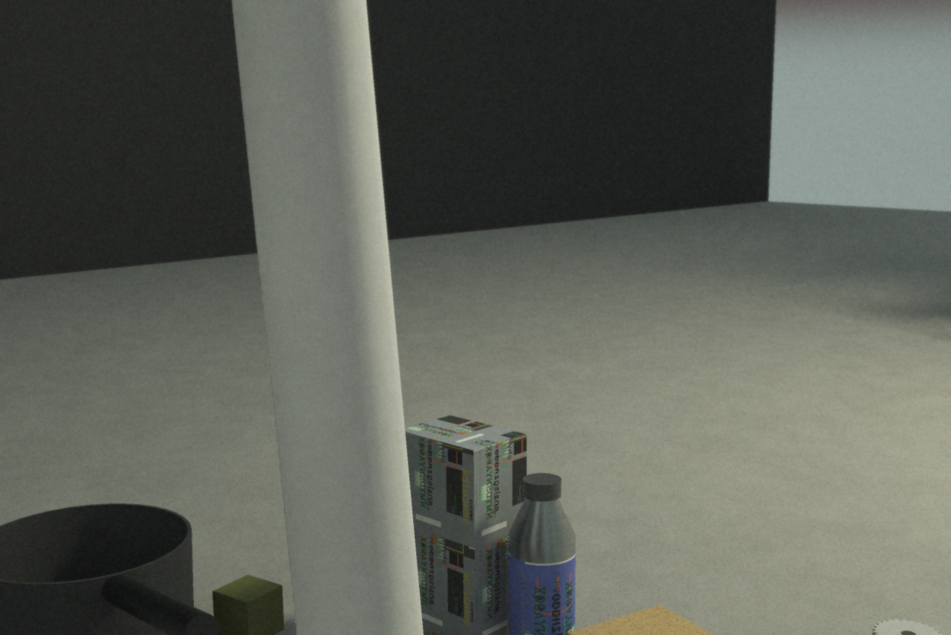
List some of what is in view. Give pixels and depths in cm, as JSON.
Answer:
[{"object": "cube", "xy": [249, 607], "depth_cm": 89.5}, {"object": "bottle", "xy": [541, 561], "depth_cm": 84.8}]

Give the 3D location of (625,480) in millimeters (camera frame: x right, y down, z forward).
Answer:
(176, 192, 1308)

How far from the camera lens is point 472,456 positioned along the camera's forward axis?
85.2 cm

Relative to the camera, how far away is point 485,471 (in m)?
0.863

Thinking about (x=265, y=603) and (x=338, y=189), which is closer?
(x=338, y=189)

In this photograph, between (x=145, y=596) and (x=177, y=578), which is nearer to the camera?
(x=145, y=596)

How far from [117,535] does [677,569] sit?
1.682ft

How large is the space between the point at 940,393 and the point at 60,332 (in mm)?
1650

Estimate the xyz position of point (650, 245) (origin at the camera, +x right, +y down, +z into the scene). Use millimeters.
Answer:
(578, -237, 3668)

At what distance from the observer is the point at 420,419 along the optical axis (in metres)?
1.579

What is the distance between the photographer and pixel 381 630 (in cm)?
46.0

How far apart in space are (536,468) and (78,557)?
576 mm

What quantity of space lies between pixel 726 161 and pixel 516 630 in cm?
462.0

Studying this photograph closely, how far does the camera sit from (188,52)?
3296mm

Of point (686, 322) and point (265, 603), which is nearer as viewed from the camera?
point (265, 603)

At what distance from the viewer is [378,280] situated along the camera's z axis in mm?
455

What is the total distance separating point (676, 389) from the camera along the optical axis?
1.738 metres

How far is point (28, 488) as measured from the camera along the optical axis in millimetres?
1296
